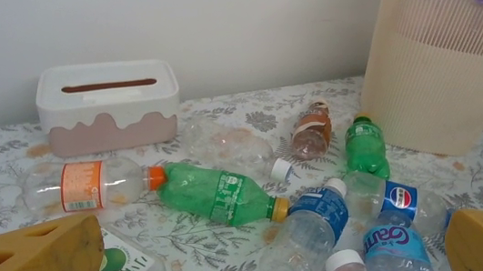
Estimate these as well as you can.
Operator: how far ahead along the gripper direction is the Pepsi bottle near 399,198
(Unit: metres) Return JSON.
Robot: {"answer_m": 0.285}
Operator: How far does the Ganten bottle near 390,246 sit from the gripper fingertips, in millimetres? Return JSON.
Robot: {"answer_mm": 355}
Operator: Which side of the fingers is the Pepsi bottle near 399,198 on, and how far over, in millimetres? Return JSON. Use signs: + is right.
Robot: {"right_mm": 164}
